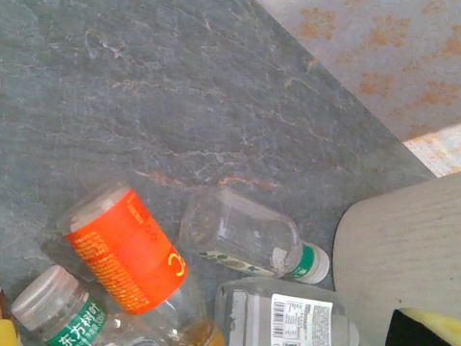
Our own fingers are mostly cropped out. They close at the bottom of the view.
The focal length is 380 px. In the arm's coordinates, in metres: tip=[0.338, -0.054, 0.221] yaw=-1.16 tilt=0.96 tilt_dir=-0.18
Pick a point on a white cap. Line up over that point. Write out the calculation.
White cap: pixel (48, 294)
Where the gripper would land: (25, 317)
Error right in the image ~ 0.010 m
Error up in the image ~ 0.013 m
Image right, in the arm's axes = (cos(yaw), sin(yaw)) = (cos(-1.16), sin(-1.16)) = (0.399, -0.917)
Image up, in the arm's axes = (-sin(yaw), cos(yaw)) = (0.917, 0.399)
Move = error right * image right + error up * image up = 0.010 * (0.399, -0.917) + 0.013 * (0.917, 0.399) = (0.016, -0.004) m
New position = tip + move = (0.338, -0.054) + (0.016, -0.004) = (0.354, -0.058) m
Distance to move = sqrt(0.016**2 + (-0.004)**2) = 0.016 m
Lined up before the move (within 0.02 m)? 0.016 < 0.02, so yes
